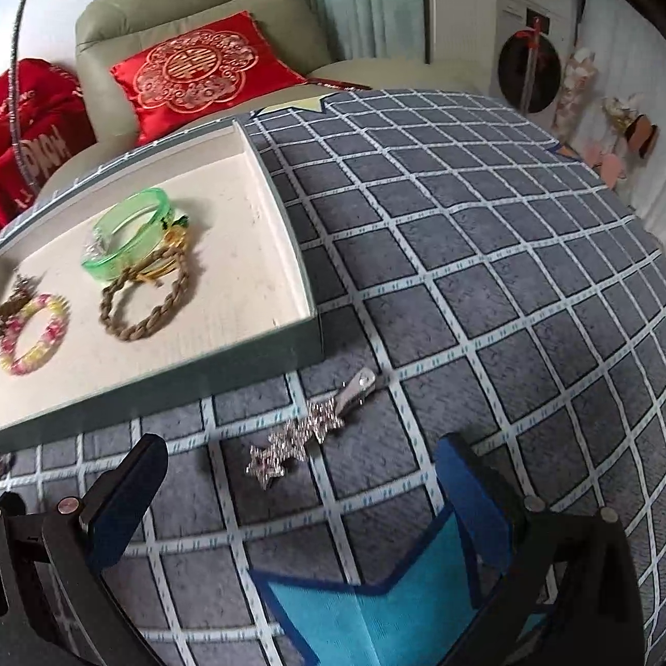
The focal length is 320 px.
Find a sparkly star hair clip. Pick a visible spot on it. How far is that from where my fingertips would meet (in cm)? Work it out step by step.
Where the fingertips would meet: pixel (302, 434), depth ≈ 12.9 cm
Sparkly star hair clip: pixel (286, 442), depth ≈ 12.0 cm
Ahead = object depth - fingertip depth = 12.0 - 12.9 = -0.9 cm
Right of the fingertips ≈ -0.6 cm
Down from the fingertips ≈ 0.1 cm
Total distance = sqrt(ahead^2 + right^2 + down^2) = sqrt((-0.9)^2 + (-0.6)^2 + 0.1^2) = 1.1 cm
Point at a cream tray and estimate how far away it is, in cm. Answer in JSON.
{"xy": [246, 323], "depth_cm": 14.8}
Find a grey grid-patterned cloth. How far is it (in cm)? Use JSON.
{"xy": [519, 314], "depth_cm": 13.3}
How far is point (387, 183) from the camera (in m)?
0.190
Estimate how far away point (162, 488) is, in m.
0.118
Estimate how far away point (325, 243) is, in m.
0.169
